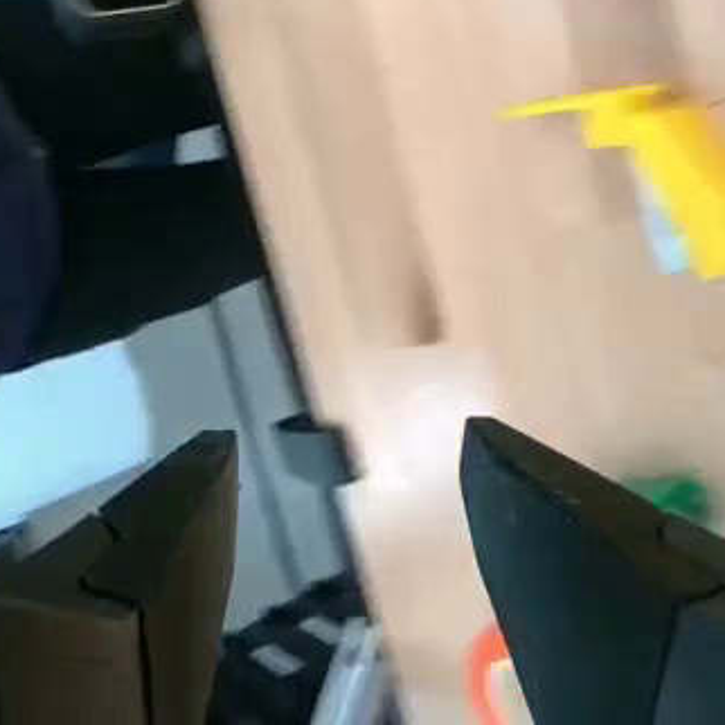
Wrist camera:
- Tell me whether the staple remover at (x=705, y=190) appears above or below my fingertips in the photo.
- In the photo, the staple remover at (x=705, y=190) is above the fingertips.
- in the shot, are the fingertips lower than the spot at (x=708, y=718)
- No.
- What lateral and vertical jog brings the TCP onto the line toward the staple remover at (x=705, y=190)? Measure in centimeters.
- 7.9 cm to the right and 2.9 cm up.
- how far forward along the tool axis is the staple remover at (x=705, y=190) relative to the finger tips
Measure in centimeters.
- 5.6 cm more.
